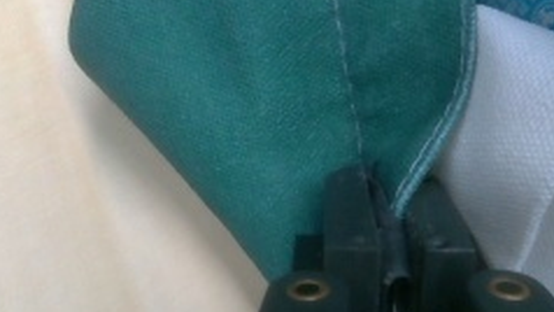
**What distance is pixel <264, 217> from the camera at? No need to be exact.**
~11 centimeters

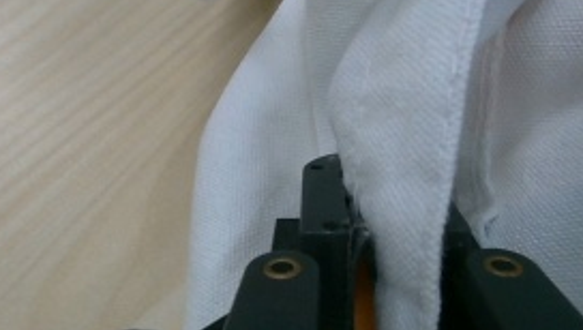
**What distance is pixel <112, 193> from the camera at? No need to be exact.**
~15 centimeters

